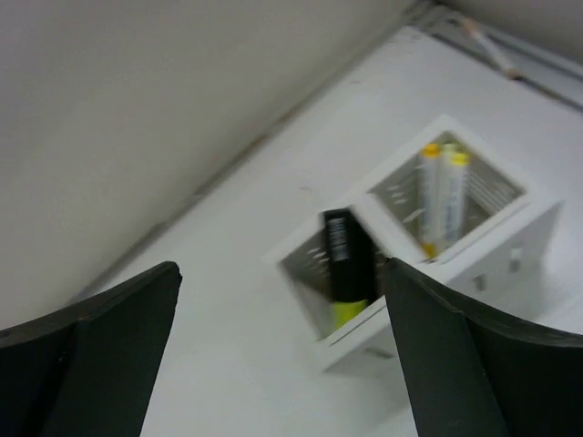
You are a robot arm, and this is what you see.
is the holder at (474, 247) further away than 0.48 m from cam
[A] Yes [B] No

B

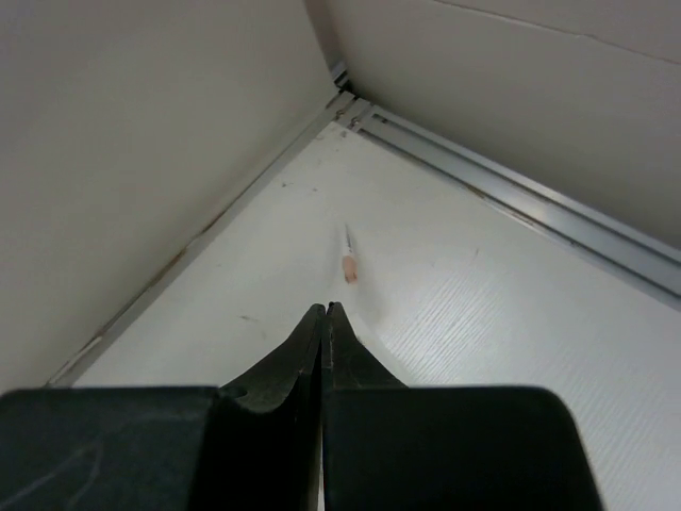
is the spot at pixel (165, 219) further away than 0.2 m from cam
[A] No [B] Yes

B

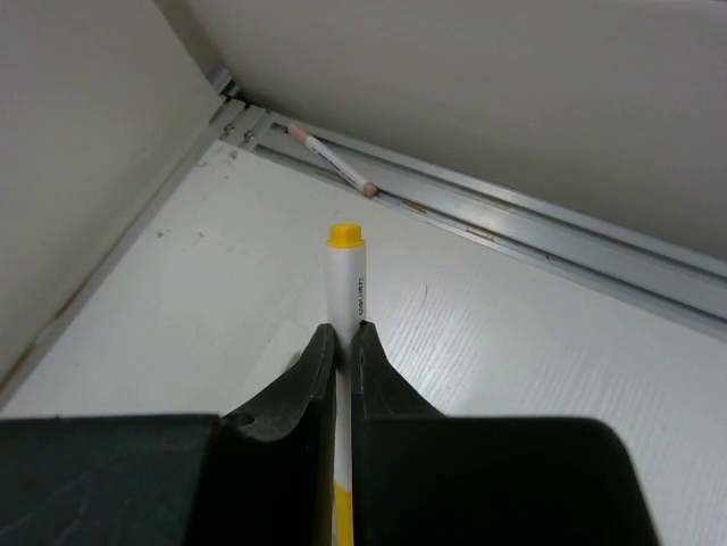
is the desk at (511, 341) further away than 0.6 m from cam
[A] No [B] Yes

A

